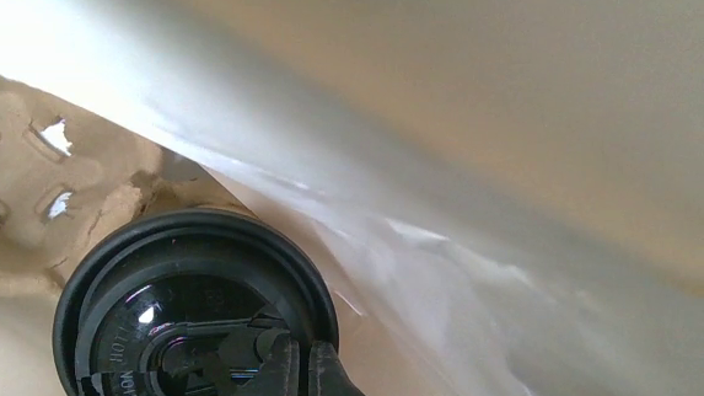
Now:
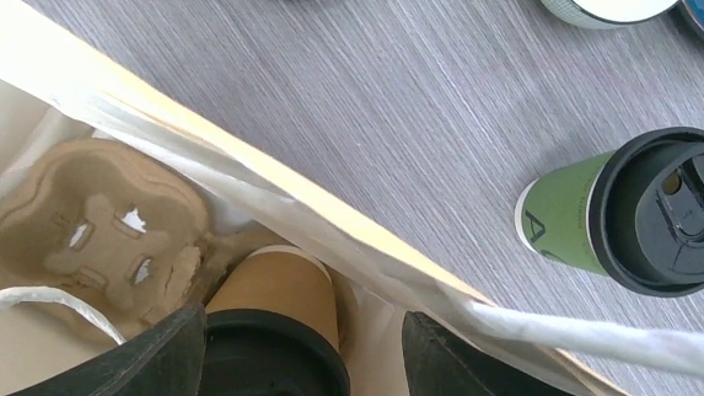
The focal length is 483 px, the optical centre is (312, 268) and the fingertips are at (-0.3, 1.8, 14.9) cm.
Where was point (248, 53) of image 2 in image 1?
out of view
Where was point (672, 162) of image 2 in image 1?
out of view
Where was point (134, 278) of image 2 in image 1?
[47, 214]
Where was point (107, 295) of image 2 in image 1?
[5, 231]
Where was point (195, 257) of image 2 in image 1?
[135, 201]
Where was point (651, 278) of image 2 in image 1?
out of view
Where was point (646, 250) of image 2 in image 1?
out of view
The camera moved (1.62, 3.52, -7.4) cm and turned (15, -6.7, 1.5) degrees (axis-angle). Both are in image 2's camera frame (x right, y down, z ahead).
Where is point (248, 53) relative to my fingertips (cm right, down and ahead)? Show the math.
Same point in image 1: out of view, so can't triangulate
Depth ~ 32.2 cm
Right of the camera ~ -4.3 cm
Down from the camera ~ -14.5 cm
Offset = (right, down, depth) - fingertips = (-4.3, -14.5, 32.2) - (-0.3, 1.8, 14.9) = (-4.0, -16.3, 17.3) cm
Between the fingers? no
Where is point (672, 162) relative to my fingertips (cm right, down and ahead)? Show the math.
Same point in image 1: out of view, so can't triangulate
Depth ~ 22.5 cm
Right of the camera ~ 17.0 cm
Down from the camera ~ -5.0 cm
Offset = (right, down, depth) - fingertips = (17.0, -5.0, 22.5) - (-0.3, 1.8, 14.9) = (17.3, -6.8, 7.6) cm
Between the fingers? no
